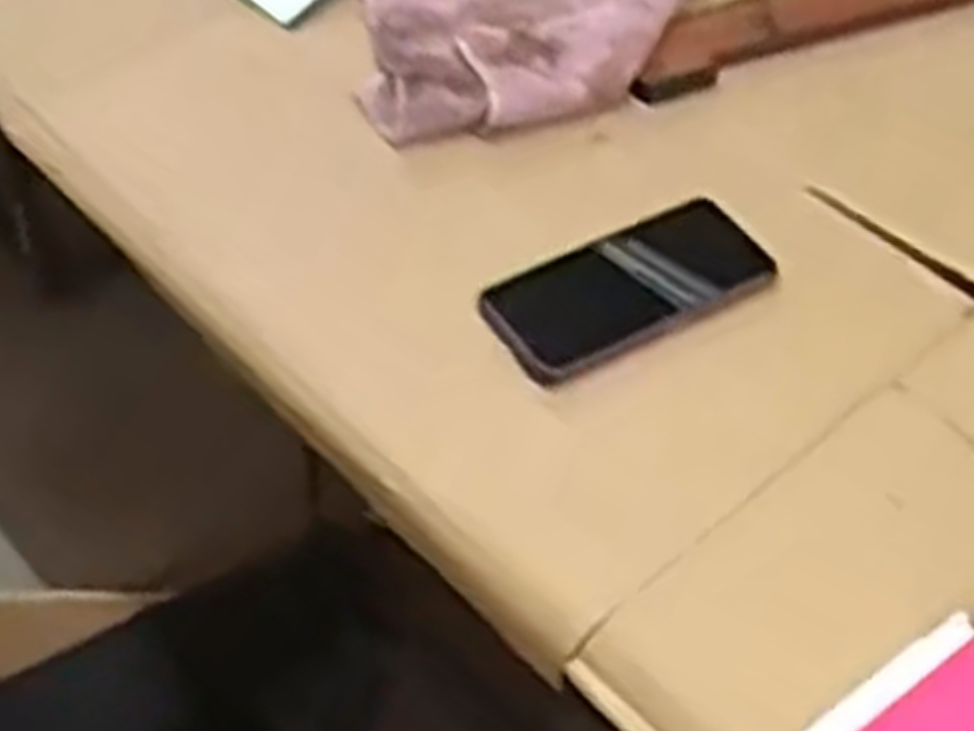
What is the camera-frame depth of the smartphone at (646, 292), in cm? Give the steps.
Edge pixels: (503, 346), (747, 232)
Physical span across the line of sight ≈ 15.5 cm
Span in the image = sqrt((747 - 503)^2 + (346 - 232)^2) = 269 px
Focal length ≈ 1570 px
Distance = focal length * physical span / span in the image = 1570 * 15.5 / 269 = 90.5 cm
